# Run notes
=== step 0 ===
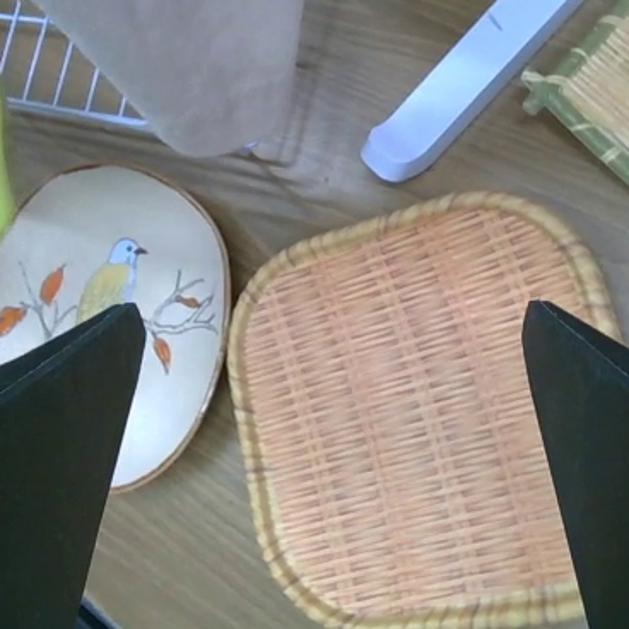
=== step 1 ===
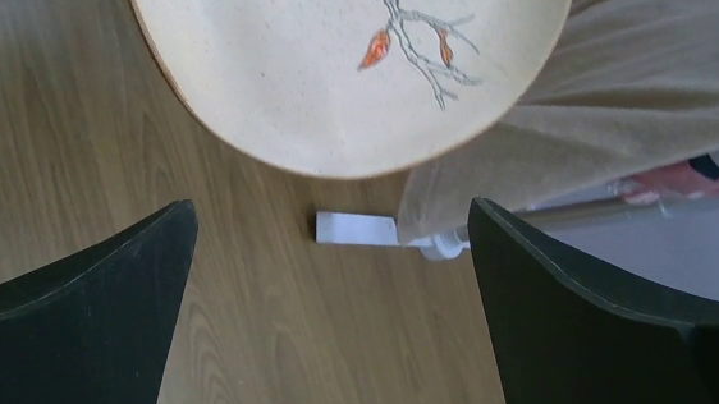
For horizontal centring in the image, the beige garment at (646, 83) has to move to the left.
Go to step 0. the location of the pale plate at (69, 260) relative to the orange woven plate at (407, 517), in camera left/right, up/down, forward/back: 21 cm to the left, 12 cm up and 11 cm forward
